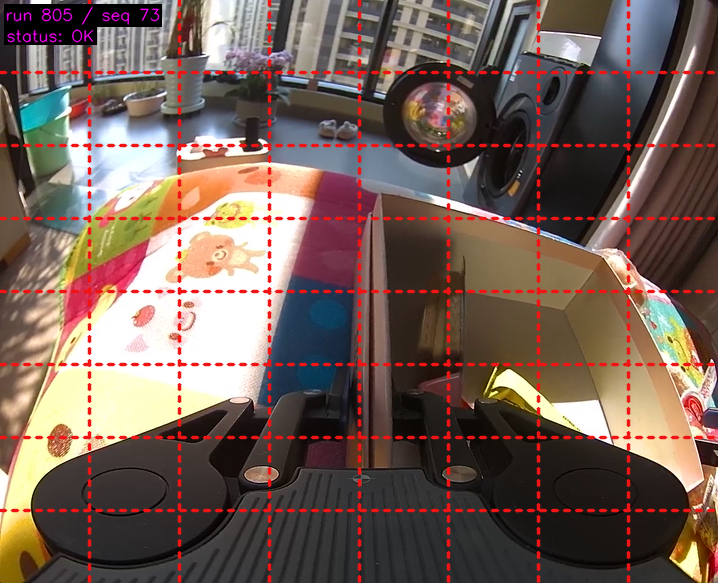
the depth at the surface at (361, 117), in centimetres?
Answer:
205.3
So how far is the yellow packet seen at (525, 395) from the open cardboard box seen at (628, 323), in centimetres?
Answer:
10.9
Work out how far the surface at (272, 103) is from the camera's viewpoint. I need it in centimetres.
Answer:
173.3
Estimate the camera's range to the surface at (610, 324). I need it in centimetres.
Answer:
20.7
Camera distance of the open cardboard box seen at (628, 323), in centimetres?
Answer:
18.7
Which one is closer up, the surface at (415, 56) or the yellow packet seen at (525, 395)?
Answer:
yellow packet seen at (525, 395)
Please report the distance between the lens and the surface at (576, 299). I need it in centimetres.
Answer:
25.0
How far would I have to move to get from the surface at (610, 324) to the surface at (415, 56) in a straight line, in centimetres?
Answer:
229.1
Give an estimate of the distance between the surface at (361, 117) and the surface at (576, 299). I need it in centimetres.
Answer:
218.2
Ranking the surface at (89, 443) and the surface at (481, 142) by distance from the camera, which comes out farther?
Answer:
surface at (481, 142)
